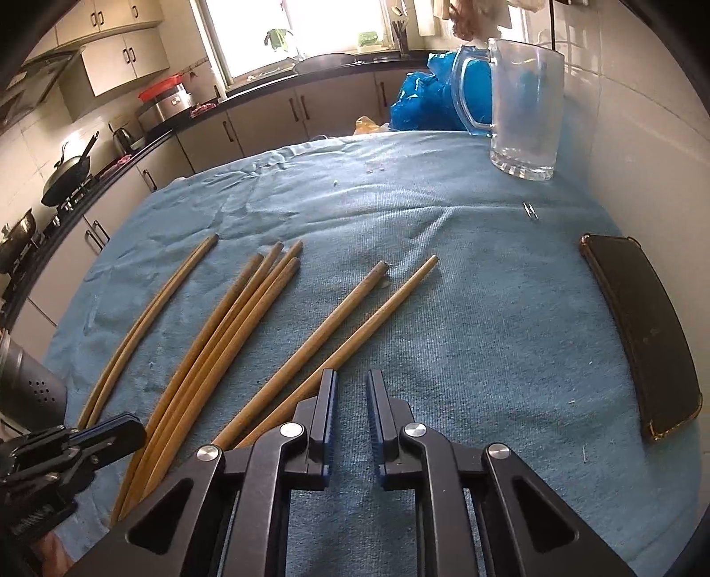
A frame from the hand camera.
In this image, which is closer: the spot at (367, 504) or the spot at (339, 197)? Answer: spot at (367, 504)
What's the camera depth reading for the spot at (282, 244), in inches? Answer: 7.9
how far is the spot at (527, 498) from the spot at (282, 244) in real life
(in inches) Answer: 8.2
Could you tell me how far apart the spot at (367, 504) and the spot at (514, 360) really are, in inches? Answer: 3.9
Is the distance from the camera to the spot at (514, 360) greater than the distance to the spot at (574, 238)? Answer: no
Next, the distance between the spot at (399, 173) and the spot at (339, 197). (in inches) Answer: 2.7
